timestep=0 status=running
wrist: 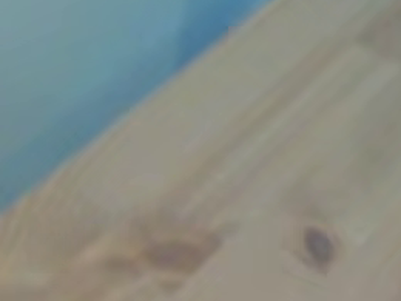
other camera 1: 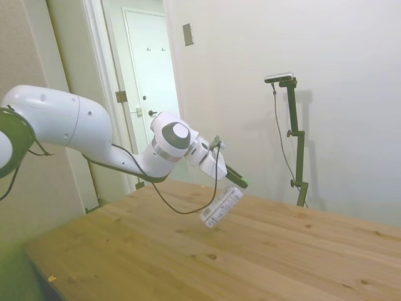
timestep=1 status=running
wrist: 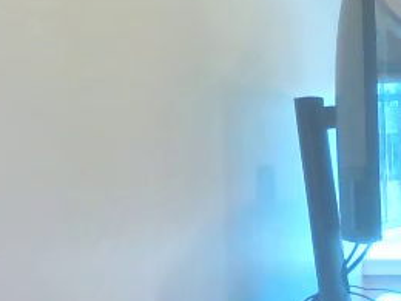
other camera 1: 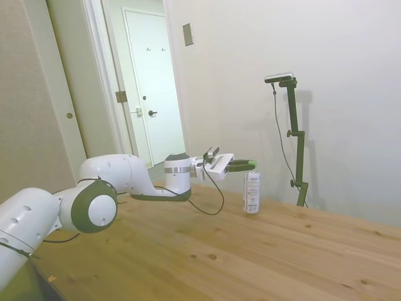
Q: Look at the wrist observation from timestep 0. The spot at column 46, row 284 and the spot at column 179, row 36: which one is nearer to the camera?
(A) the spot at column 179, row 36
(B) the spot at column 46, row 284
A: (B) the spot at column 46, row 284
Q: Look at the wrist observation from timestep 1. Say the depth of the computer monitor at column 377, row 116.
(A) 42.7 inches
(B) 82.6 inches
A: (A) 42.7 inches
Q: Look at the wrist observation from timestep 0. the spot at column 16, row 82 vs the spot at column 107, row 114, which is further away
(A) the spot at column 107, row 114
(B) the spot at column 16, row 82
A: (A) the spot at column 107, row 114
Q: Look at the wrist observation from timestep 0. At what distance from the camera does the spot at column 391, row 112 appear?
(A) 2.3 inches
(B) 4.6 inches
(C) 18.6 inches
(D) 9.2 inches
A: (C) 18.6 inches
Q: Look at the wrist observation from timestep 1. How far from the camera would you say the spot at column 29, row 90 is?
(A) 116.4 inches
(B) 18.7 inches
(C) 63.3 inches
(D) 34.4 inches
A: (D) 34.4 inches
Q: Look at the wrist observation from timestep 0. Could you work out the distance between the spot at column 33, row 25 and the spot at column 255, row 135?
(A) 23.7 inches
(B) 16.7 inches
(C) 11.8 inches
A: (B) 16.7 inches
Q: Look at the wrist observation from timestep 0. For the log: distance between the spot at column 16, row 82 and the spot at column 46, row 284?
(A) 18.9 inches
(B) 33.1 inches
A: (A) 18.9 inches
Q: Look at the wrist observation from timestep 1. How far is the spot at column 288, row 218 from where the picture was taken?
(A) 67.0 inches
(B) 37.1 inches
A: (A) 67.0 inches
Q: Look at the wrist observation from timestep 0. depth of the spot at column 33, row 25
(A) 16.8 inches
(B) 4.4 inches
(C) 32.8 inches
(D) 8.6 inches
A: (C) 32.8 inches
